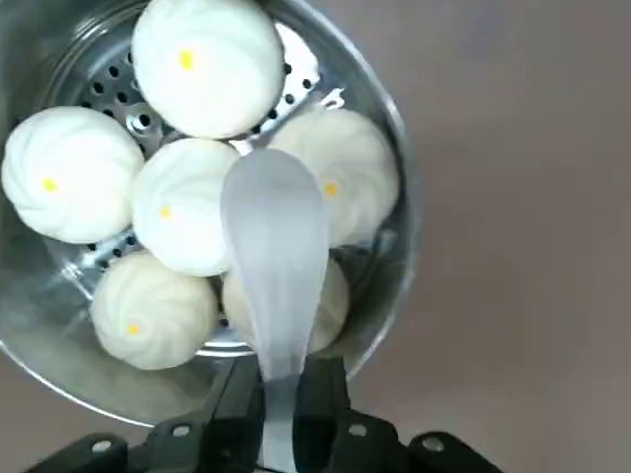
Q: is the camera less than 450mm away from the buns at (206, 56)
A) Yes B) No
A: A)
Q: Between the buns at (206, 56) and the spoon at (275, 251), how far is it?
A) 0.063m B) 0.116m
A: B)
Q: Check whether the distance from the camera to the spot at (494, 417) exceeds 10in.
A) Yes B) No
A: A)
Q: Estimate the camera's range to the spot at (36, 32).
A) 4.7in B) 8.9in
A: B)
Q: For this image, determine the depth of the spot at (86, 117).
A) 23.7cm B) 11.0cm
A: A)
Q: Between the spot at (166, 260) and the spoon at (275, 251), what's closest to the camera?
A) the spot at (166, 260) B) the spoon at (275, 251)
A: B)
